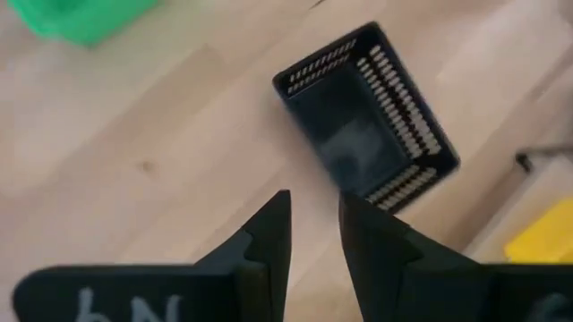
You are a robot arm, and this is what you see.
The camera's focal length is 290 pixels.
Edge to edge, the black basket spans 11.4 cm.
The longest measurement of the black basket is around 16.8 cm.
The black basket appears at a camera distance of 31.1 cm.
